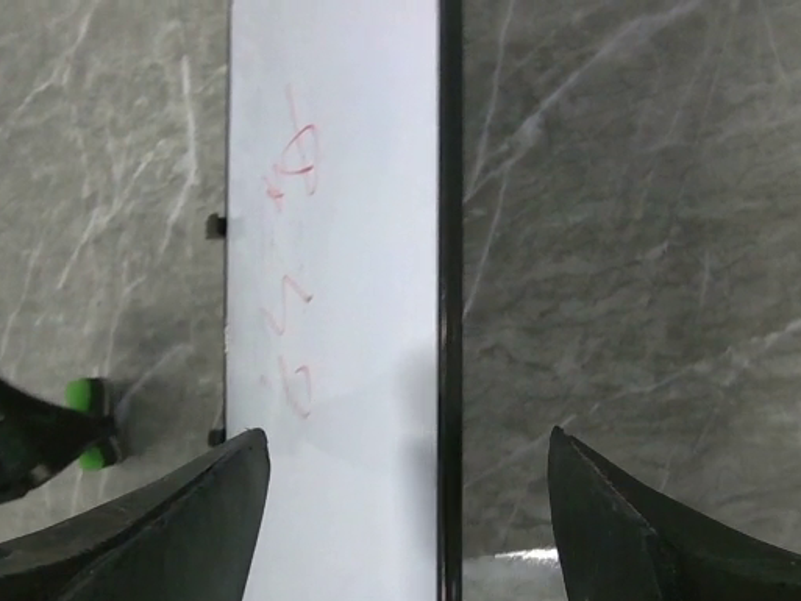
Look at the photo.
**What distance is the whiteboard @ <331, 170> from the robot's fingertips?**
Approx. 13.4 centimeters.

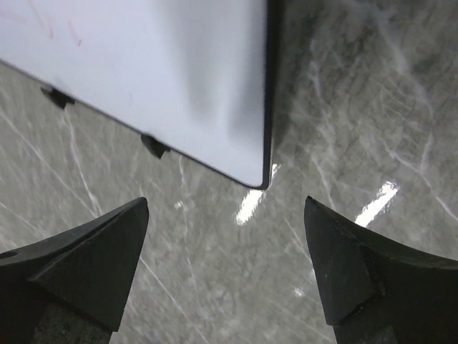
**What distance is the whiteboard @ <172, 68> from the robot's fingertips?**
Approx. 8.1 centimeters.

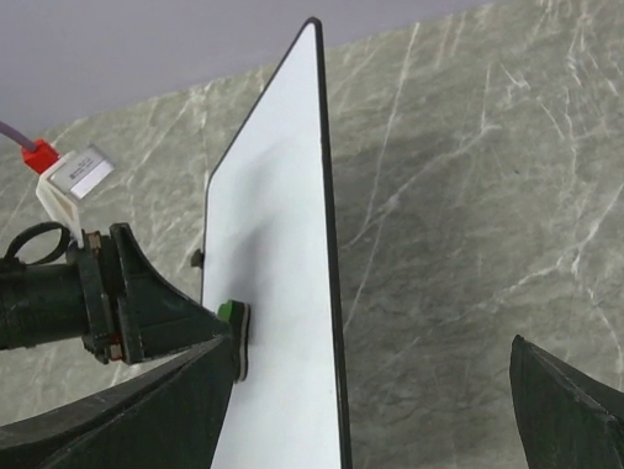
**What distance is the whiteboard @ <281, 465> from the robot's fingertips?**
Approx. 22.9 centimeters.

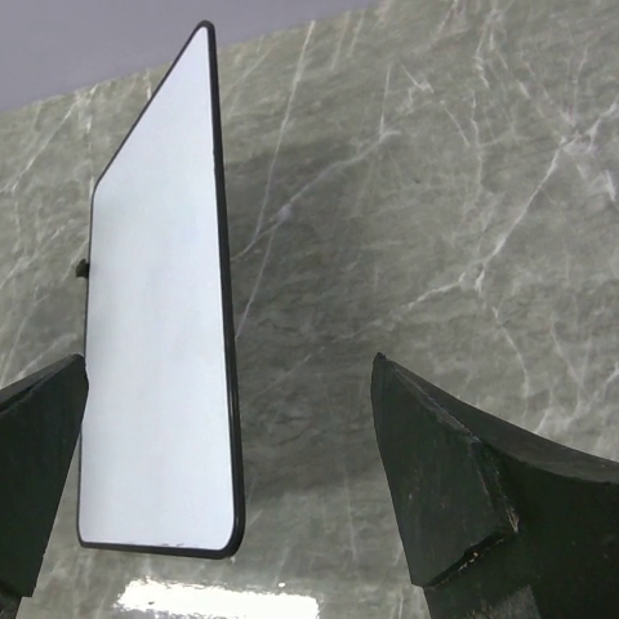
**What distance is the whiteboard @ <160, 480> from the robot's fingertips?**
Approx. 24.5 centimeters.

